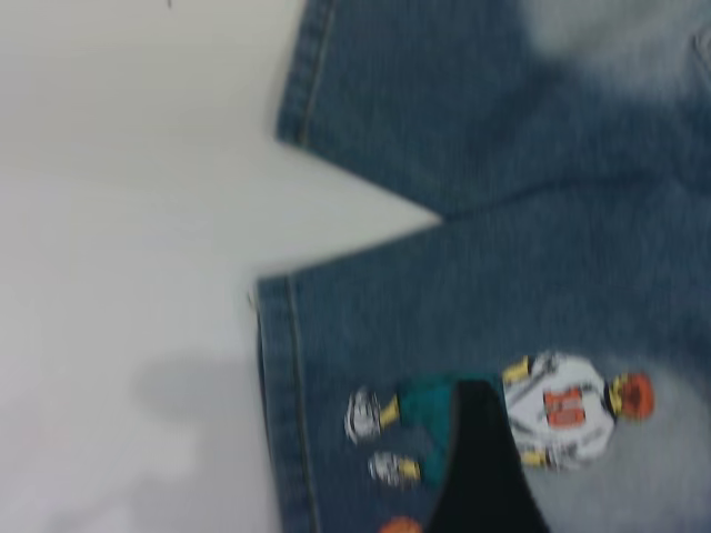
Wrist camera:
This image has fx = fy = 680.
Can the camera see the hems right now? Write 1 for yes and 0 for no. Answer: 1
Estimate depth: the spot at pixel (286,77). Use millimeters. No need to be exact. Answer: 374
How far from the camera would you say the spot at pixel (266,109) is (millimeters)? No need to be exact. Answer: 368
